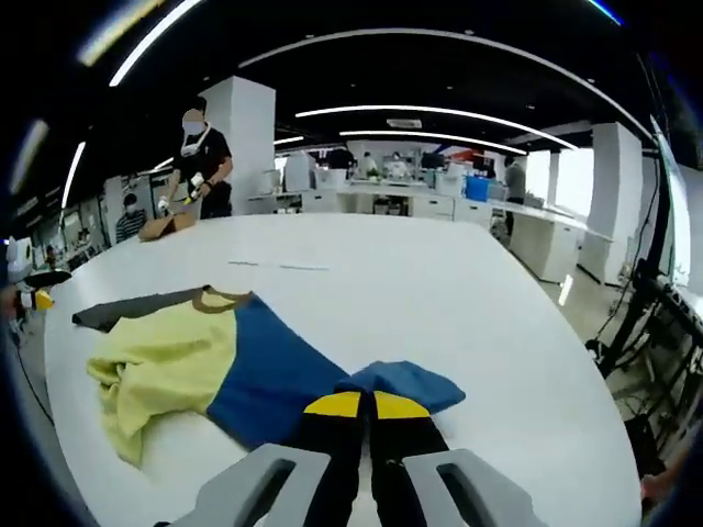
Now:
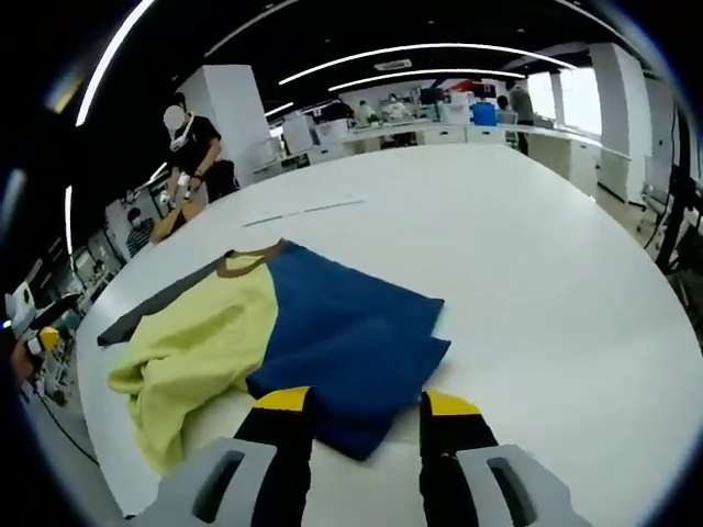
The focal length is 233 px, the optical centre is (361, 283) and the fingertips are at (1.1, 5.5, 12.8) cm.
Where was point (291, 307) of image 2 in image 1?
[245, 357]
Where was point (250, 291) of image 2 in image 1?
[217, 331]
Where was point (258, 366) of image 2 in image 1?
[213, 397]
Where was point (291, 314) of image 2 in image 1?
[244, 362]
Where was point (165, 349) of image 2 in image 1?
[140, 357]
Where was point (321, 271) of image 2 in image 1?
[275, 332]
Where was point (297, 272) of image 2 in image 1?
[256, 327]
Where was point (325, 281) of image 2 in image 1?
[276, 342]
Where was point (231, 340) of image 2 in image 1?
[195, 369]
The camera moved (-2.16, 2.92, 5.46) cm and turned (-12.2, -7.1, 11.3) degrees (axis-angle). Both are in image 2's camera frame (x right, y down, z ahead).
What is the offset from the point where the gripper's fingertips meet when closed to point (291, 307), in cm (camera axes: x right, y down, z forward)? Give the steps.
In image 1: (245, 357)
Lens distortion: too large to triangulate
Depth by eye ≈ 20.9 cm
Right of the camera ≈ -6.4 cm
Down from the camera ≈ 2.3 cm
From the fingertips = (right, down, depth) − fingertips = (-6.4, 2.3, 20.9) − (1.1, 5.5, 12.8) = (-7.5, -3.2, 8.1) cm
Between the fingers? no
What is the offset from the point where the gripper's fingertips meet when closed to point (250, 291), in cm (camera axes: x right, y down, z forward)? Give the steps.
In image 1: (217, 331)
Lens distortion: too large to triangulate
Depth by eye ≈ 24.4 cm
Right of the camera ≈ -12.5 cm
Down from the camera ≈ 0.9 cm
From the fingertips = (right, down, depth) − fingertips = (-12.5, 0.9, 24.4) − (1.1, 5.5, 12.8) = (-13.6, -4.6, 11.6) cm
Between the fingers? no
